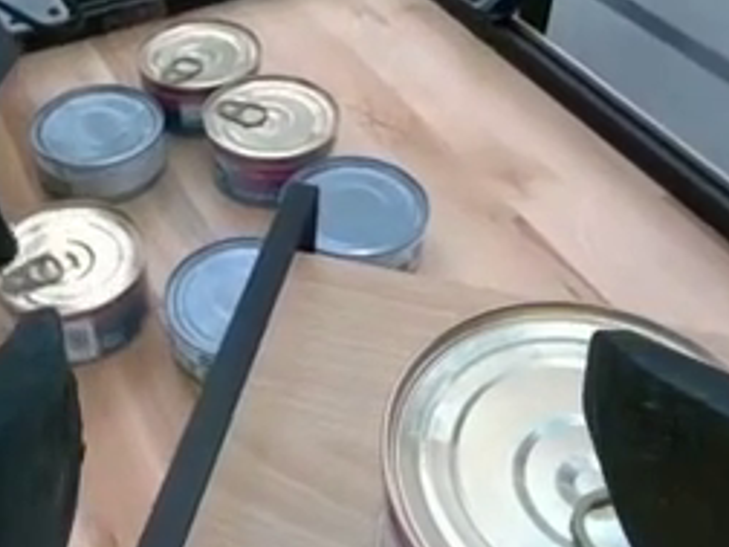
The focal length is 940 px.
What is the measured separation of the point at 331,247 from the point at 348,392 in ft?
0.697

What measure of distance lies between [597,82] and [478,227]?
0.543ft

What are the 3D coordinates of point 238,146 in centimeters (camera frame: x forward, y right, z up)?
(55.6, -7.6, 7.7)

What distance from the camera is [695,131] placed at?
6.891ft

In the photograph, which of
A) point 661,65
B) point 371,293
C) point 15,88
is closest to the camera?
point 371,293

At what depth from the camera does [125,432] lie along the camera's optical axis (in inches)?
18.27

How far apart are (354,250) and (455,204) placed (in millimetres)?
108

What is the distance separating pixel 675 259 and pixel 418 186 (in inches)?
6.17

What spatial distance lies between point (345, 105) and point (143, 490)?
0.323 metres

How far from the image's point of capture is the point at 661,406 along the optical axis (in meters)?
0.095

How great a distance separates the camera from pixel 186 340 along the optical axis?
0.472 m

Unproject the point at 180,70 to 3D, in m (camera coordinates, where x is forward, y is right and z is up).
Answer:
(0.608, -0.123, 0.135)

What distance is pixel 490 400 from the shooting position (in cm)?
21.1

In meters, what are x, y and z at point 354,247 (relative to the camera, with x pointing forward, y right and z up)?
(0.515, -0.007, 0.015)

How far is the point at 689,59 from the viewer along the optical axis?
2.302m

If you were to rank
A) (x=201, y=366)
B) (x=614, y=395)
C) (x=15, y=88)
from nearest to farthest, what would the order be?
(x=614, y=395) → (x=201, y=366) → (x=15, y=88)

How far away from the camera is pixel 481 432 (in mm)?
205

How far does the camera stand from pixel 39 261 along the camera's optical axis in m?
0.484

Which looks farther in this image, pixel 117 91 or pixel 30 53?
pixel 30 53

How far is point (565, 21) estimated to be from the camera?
7.873 feet

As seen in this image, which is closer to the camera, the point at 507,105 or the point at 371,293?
the point at 371,293

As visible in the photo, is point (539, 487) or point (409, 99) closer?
point (539, 487)

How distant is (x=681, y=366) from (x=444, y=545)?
10.2 centimetres
